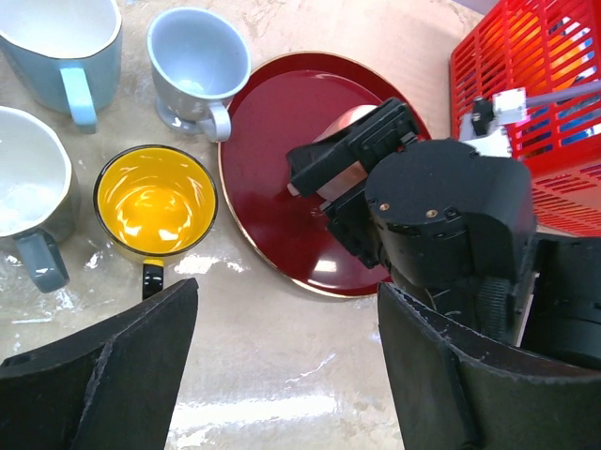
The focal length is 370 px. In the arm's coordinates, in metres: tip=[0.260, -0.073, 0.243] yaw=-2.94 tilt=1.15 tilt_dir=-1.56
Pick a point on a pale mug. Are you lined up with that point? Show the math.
Pale mug: pixel (28, 197)
Where the gripper would land, going straight down: (200, 311)
Offset right in the image ≈ -0.152 m
Offset up in the image ≈ 0.092 m
Image right, in the arm's axes = (cos(yaw), sin(yaw)) = (cos(-2.94), sin(-2.94)) = (-0.980, -0.200)
Image up, in the arm's axes = (-sin(yaw), cos(yaw)) = (0.200, -0.980)
Move = offset right × image right + offset up × image up = -0.152 × (-0.980, -0.200) + 0.092 × (0.200, -0.980) = (0.167, -0.060) m
Target = tip + move = (0.260, -0.073) + (0.167, -0.060) = (0.427, -0.133) m
Distance to move = √(0.167² + (-0.060)²) = 0.177 m
Lined up (within 0.02 m)? 0.177 ≥ 0.02, so no
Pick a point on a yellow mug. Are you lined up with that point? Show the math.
Yellow mug: pixel (155, 202)
Where the gripper would land, going straight down: (200, 311)
Offset right in the image ≈ -0.051 m
Offset up in the image ≈ 0.095 m
Image right, in the arm's axes = (cos(yaw), sin(yaw)) = (cos(-2.94), sin(-2.94)) = (-0.980, -0.200)
Image up, in the arm's axes = (-sin(yaw), cos(yaw)) = (0.200, -0.980)
Move = offset right × image right + offset up × image up = -0.051 × (-0.980, -0.200) + 0.095 × (0.200, -0.980) = (0.069, -0.083) m
Target = tip + move = (0.260, -0.073) + (0.069, -0.083) = (0.329, -0.156) m
Distance to move = √(0.069² + (-0.083)²) = 0.108 m
Lined up (within 0.02 m)? 0.108 ≥ 0.02, so no
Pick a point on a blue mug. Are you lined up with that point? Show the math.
Blue mug: pixel (67, 42)
Where the gripper would land, going straight down: (200, 311)
Offset right in the image ≈ -0.123 m
Offset up in the image ≈ 0.185 m
Image right, in the arm's axes = (cos(yaw), sin(yaw)) = (cos(-2.94), sin(-2.94)) = (-0.980, -0.200)
Image up, in the arm's axes = (-sin(yaw), cos(yaw)) = (0.200, -0.980)
Move = offset right × image right + offset up × image up = -0.123 × (-0.980, -0.200) + 0.185 × (0.200, -0.980) = (0.158, -0.157) m
Target = tip + move = (0.260, -0.073) + (0.158, -0.157) = (0.418, -0.230) m
Distance to move = √(0.158² + (-0.157)²) = 0.223 m
Lined up (within 0.02 m)? 0.223 ≥ 0.02, so no
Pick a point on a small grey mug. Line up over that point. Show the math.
Small grey mug: pixel (197, 61)
Where the gripper would land, going straight down: (200, 311)
Offset right in the image ≈ -0.028 m
Offset up in the image ≈ 0.231 m
Image right, in the arm's axes = (cos(yaw), sin(yaw)) = (cos(-2.94), sin(-2.94)) = (-0.980, -0.200)
Image up, in the arm's axes = (-sin(yaw), cos(yaw)) = (0.200, -0.980)
Move = offset right × image right + offset up × image up = -0.028 × (-0.980, -0.200) + 0.231 × (0.200, -0.980) = (0.074, -0.221) m
Target = tip + move = (0.260, -0.073) + (0.074, -0.221) = (0.334, -0.294) m
Distance to move = √(0.074² + (-0.221)²) = 0.233 m
Lined up to begin with (within 0.02 m)? 0.233 ≥ 0.02, so no
